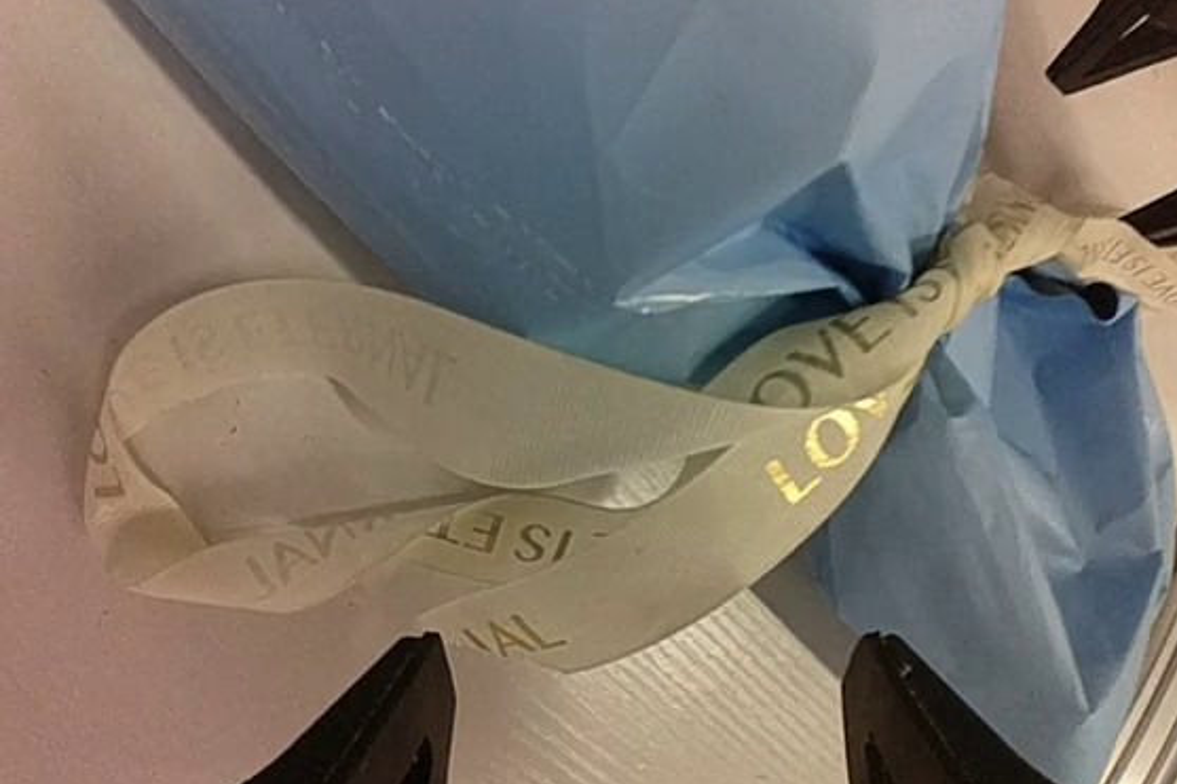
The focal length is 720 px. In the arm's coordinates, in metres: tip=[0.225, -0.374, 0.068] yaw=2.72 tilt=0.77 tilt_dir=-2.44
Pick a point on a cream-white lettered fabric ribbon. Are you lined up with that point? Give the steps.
Cream-white lettered fabric ribbon: pixel (522, 419)
Going straight down, the gripper lands at: (611, 640)
Error right in the image ≈ -0.017 m
Error up in the image ≈ 0.037 m
Image right, in the arm's axes = (cos(yaw), sin(yaw)) = (cos(2.72), sin(2.72)) = (-0.912, 0.409)
Image up, in the arm's axes = (-sin(yaw), cos(yaw)) = (-0.409, -0.912)
Move = error right × image right + error up × image up = -0.017 × (-0.912, 0.409) + 0.037 × (-0.409, -0.912) = (0.000, -0.041) m
Goal = tip + move = (0.225, -0.374) + (0.000, -0.041) = (0.225, -0.415) m
Length of the move = √(0.000² + (-0.041)²) = 0.041 m
Lined up (within 0.02 m)? 0.041 ≥ 0.02, so no
